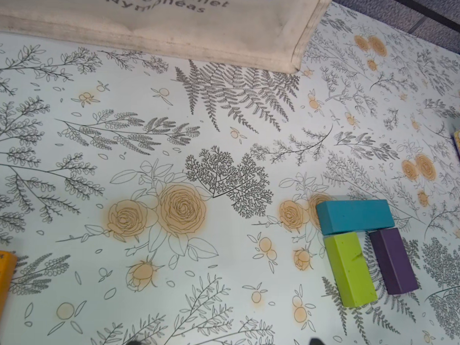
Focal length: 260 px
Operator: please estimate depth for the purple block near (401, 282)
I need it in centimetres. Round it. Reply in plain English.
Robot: Estimated at 25 centimeters.
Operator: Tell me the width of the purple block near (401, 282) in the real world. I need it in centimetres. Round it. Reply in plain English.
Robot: Probably around 3 centimeters.
